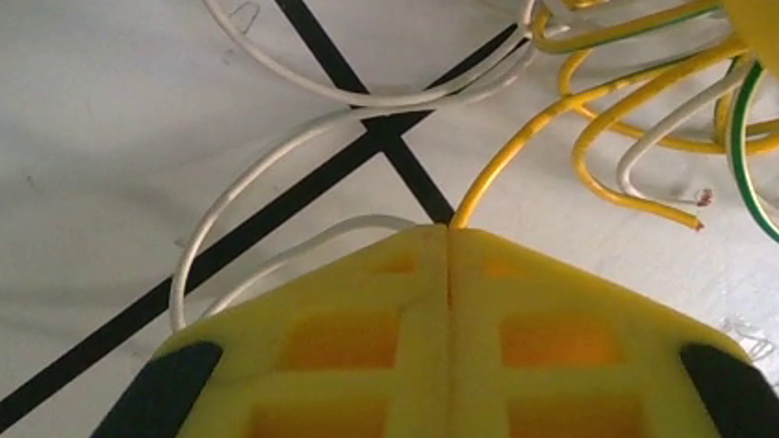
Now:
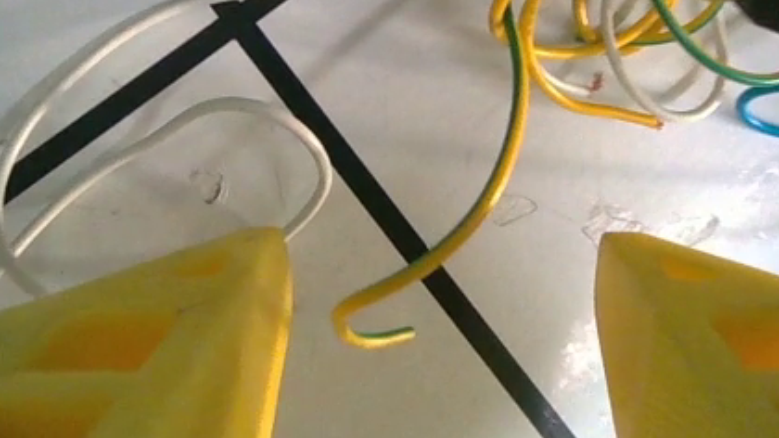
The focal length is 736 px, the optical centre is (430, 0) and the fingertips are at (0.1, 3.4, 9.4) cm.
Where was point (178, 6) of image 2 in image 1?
[331, 122]
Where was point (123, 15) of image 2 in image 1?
[282, 131]
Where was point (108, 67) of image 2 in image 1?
[270, 177]
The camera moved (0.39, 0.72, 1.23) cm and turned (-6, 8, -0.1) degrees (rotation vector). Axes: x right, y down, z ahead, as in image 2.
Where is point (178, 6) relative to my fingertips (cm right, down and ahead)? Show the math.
Same point in image 1: (331, 122)
Lens distortion: small
With the camera's turn undone = (331, 122) rotated by (6, -8, 0.1) degrees = (225, 46)
Parallax in x = 225 - 178 = 47 px
Pixels from centre = 225 - 430 = -205 px
Depth = (focal length * move right - pixels from centre * move ahead) / parallax = (736 * 0.39 - (-205) * 1.23) / 47 = (287.04 - (-252.15)) / 47 = 539.19 / 47 = 11.5 cm
Right of the camera = (x - centre x) * depth / focal length = (178 - 430) * 11.5 / 736 = -3.9 cm
Down from the camera = (y - centre y) * depth / focal length = (6 - 0) * 11.5 / 736 = 0.1 cm
From the fingertips = (right, down, depth) - fingertips = (-3.9, 0.1, 11.5) - (0.1, 3.4, 9.4) = (-4.0, -3.3, 2.1) cm
Between the fingers? no
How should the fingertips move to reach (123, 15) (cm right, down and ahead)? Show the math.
Same point in image 1: (282, 131)
Lens distortion: small
With the camera's turn undone = (282, 131) rotated by (6, -8, 0.1) degrees = (174, 56)
Parallax in x = 174 - 123 = 51 px
Pixels from centre = 174 - 430 = -256 px
Depth = (focal length * move right - pixels from centre * move ahead) / parallax = (736 * 0.39 - (-256) * 1.23) / 51 = (287.04 - (-314.88)) / 51 = 601.92 / 51 = 11.8 cm
Right of the camera = (x - centre x) * depth / focal length = (123 - 430) * 11.8 / 736 = -4.9 cm
Down from the camera = (y - centre y) * depth / focal length = (15 - 0) * 11.8 / 736 = 0.2 cm
From the fingertips = (right, down, depth) - fingertips = (-4.9, 0.2, 11.8) - (0.1, 3.4, 9.4) = (-5.0, -3.2, 2.4) cm
Between the fingers? no
